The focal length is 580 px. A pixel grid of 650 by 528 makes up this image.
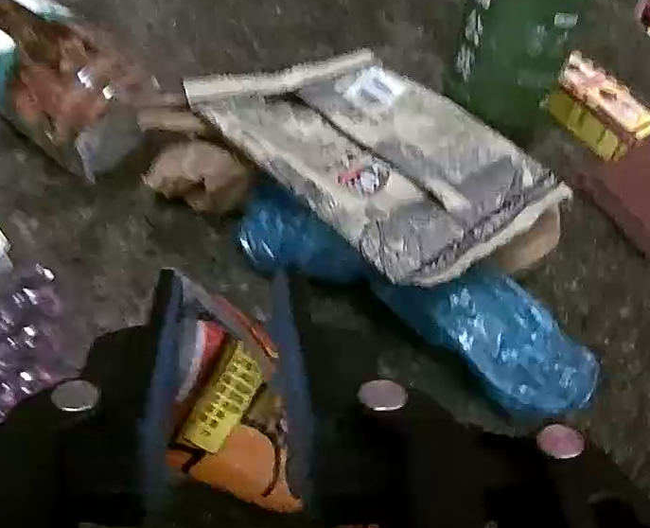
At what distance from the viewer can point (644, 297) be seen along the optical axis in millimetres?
244

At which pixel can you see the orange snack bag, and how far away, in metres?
(226,407), 0.120 metres

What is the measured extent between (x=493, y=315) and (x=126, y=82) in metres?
0.159

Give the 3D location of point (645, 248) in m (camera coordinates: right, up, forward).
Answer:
(0.159, 0.000, 0.259)

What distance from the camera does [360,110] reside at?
0.706ft

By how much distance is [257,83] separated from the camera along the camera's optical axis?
0.222m

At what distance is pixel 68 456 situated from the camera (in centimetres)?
6.9

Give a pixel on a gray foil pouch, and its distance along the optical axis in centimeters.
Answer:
[368, 156], 19.8 centimeters

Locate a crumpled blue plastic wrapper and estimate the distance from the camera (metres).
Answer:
(472, 326), 0.181 metres

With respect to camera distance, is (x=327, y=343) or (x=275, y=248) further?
(x=275, y=248)

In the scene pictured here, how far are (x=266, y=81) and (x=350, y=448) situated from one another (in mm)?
178

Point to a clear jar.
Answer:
(36, 71)

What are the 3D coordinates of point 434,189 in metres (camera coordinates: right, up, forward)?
(0.035, 0.023, 0.185)

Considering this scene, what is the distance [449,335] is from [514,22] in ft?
0.466

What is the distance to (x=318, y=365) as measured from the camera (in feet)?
0.306

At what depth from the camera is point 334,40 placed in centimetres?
34.1

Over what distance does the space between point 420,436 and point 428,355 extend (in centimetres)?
13.4

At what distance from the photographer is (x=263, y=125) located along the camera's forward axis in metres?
0.203

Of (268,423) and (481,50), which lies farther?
(481,50)

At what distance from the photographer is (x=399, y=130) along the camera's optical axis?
8.24 inches

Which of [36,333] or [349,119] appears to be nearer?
[36,333]
